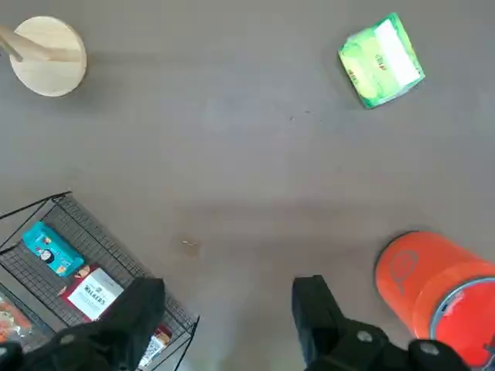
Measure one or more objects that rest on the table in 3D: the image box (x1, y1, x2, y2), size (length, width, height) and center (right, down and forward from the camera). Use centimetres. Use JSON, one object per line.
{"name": "green tissue pack", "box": [339, 13, 425, 108], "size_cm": [13.1, 11.6, 6.9], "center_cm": [24.2, -22.2, 54.8]}

